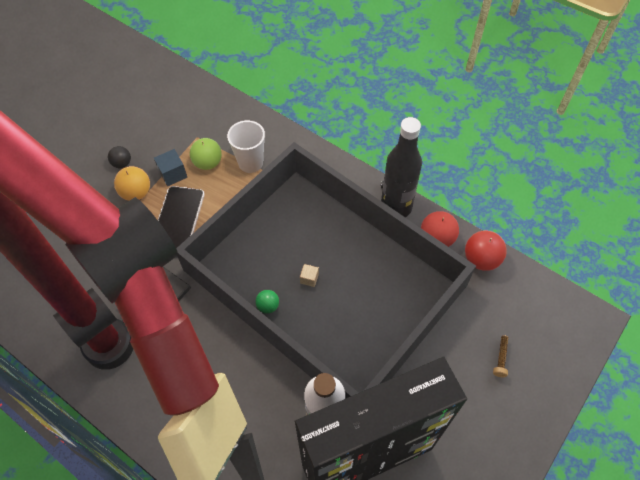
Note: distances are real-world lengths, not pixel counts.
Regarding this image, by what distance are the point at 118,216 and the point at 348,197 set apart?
0.677m

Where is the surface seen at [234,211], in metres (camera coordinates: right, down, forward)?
(-0.151, -0.050, 1.112)

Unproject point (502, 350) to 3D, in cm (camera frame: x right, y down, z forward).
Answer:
(29.6, 17.9, 102.0)

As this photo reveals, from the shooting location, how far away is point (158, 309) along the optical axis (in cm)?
51.1

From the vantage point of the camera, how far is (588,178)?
2.176 m

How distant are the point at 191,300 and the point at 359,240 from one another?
316mm

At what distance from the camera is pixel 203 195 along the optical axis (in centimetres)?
118.6

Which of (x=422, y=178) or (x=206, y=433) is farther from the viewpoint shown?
(x=422, y=178)

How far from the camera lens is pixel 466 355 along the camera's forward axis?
1.033 m

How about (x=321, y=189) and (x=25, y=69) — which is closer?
(x=321, y=189)

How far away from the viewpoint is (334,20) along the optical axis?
258.1 centimetres

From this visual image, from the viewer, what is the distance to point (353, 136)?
7.470 feet

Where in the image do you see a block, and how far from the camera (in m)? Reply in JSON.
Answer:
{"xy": [170, 167], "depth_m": 1.175}

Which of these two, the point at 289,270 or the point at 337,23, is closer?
the point at 289,270

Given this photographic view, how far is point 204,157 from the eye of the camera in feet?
3.873

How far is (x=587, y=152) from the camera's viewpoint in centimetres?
223.3

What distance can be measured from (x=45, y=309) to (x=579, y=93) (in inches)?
80.94

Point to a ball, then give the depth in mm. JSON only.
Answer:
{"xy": [267, 301], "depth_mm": 1039}

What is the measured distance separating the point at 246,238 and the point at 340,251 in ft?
0.567
